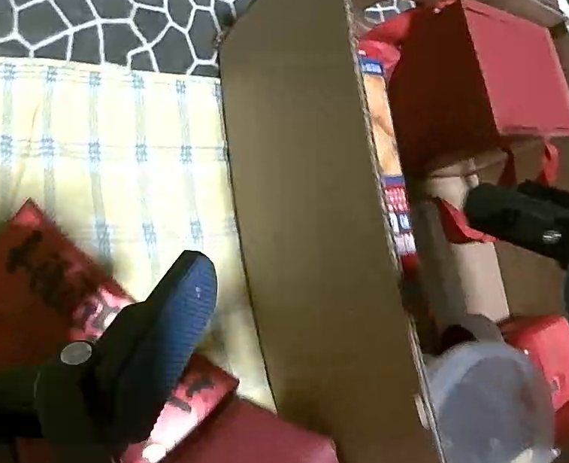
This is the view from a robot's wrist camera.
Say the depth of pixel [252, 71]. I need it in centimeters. 25.1 cm
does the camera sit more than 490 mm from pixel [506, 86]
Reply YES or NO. NO
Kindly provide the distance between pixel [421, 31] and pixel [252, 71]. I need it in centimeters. 12.4 cm
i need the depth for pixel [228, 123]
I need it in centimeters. 28.8 cm
